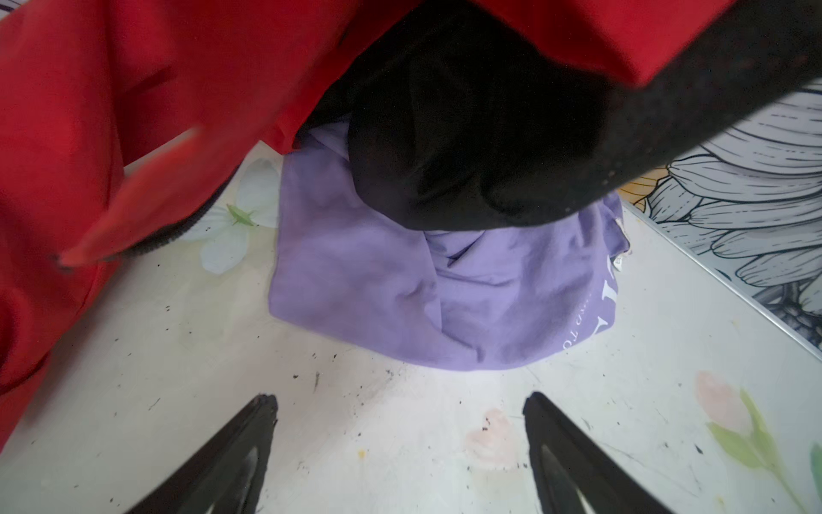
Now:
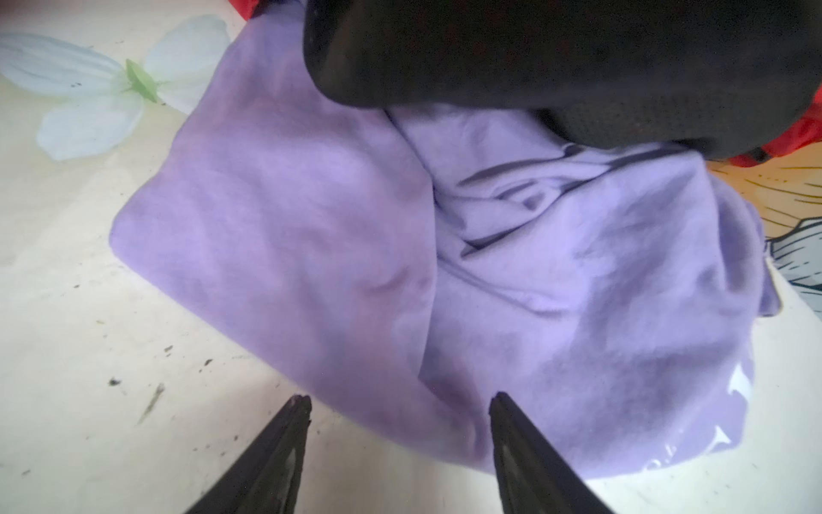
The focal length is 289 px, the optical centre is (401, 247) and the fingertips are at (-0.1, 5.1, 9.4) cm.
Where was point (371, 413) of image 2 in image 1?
[423, 357]
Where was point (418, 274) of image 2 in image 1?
[428, 282]
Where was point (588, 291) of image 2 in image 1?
[521, 266]
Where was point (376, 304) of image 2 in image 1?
[411, 302]
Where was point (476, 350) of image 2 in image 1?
[468, 313]
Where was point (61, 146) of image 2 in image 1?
[217, 266]
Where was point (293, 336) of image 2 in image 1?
[374, 330]
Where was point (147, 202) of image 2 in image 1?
[281, 284]
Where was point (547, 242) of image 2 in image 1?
[492, 245]
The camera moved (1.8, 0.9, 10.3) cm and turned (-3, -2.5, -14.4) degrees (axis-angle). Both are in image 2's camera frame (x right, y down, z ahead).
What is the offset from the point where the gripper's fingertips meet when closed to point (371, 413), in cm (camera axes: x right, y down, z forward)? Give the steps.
In image 1: (423, 357)
Lens distortion: small
Corrected for the turn = (423, 357) rotated by (3, 2.5, 14.4) degrees = (409, 344)
Parallax in y = 344 - 413 = -69 px
Pixels from centre = 344 - 247 = 97 px
Depth = (focal length * move down - pixels from centre * move ahead) / parallax = (289 * 0.9 - 97 * 10.3) / (-69) = (260.1 - 999.1) / (-69) = -739 / (-69) = 10.7 cm
Right of the camera: about -1.1 cm
Down from the camera: about 5.7 cm
From the fingertips = (right, down, depth) - fingertips = (-1.1, 5.7, 10.7) - (-0.1, 5.1, 9.4) = (-1.0, 0.6, 1.3) cm
Would the fingertips close on that exact spot? maybe
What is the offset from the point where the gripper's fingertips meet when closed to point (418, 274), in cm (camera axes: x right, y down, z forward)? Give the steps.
In image 1: (428, 282)
Lens distortion: small, but non-square pixels can throw off triangulation
Depth: about 11.5 cm
Right of the camera = (x - centre x) * depth / focal length = (418 - 401) * 11.5 / 289 = 0.7 cm
Down from the camera = (y - centre y) * depth / focal length = (274 - 247) * 11.5 / 289 = 1.1 cm
From the fingertips = (right, down, depth) - fingertips = (0.7, 1.1, 11.5) - (-0.1, 5.1, 9.4) = (0.8, -4.0, 2.1) cm
Would the fingertips close on that exact spot? no
